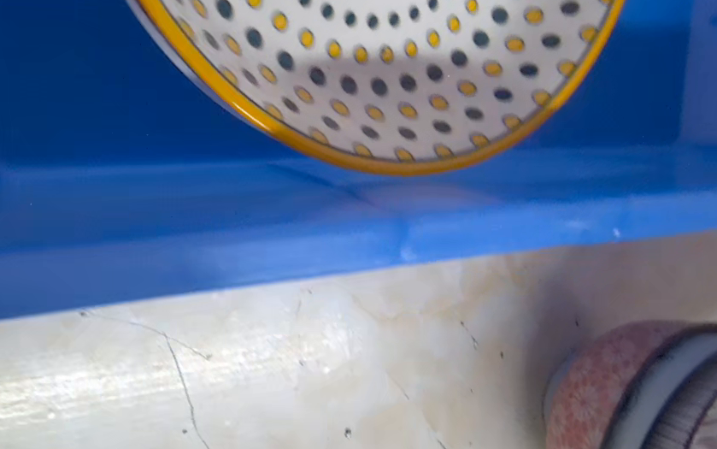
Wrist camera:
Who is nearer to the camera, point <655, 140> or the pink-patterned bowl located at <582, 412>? pink-patterned bowl located at <582, 412>
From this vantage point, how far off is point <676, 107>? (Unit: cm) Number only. 34
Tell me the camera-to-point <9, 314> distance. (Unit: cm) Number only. 10
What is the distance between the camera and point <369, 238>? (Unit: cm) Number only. 13
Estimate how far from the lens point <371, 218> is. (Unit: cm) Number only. 14
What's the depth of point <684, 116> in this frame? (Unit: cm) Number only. 34
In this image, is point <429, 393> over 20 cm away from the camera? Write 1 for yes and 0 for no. 1
